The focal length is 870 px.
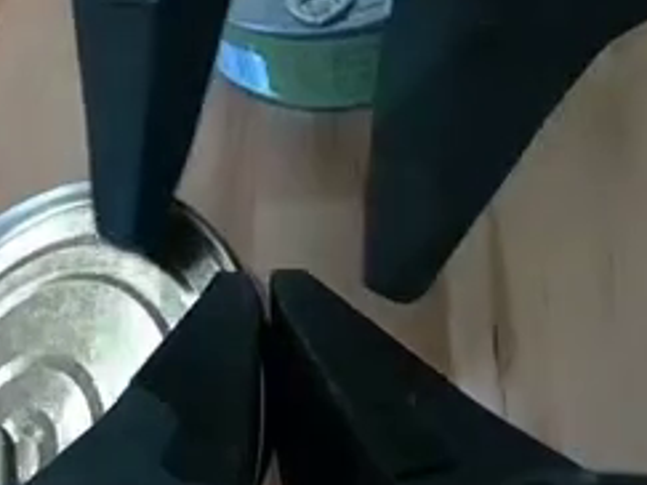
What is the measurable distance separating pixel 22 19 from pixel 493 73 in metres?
0.165

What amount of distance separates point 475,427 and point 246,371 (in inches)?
0.79

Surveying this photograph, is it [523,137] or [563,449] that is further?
[563,449]

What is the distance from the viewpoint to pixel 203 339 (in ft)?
0.274

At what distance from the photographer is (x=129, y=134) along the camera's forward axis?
116 millimetres

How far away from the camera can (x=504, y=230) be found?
8.04 inches

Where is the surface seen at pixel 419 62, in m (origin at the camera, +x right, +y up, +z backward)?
(0.017, 0.033, -0.162)

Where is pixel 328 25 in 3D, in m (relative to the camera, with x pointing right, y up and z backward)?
(0.001, 0.051, -0.200)

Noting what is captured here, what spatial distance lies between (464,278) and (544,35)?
0.224 feet

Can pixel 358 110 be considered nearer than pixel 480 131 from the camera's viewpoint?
No

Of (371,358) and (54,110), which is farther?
(54,110)

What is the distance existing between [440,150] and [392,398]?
0.086m

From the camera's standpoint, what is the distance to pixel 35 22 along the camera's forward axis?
25.3cm

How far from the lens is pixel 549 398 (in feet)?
0.611

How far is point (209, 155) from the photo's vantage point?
0.223 meters

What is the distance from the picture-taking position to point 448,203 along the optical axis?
0.150m

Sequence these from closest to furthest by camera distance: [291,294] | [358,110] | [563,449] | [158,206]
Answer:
[291,294], [158,206], [563,449], [358,110]

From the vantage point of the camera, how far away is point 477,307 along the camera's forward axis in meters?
0.196

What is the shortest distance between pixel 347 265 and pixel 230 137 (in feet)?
0.159

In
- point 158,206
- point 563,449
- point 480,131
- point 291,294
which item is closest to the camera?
point 291,294

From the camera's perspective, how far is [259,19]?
7.98 inches

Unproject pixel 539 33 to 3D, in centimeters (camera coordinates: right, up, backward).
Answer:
(3.5, 3.5, -14.6)
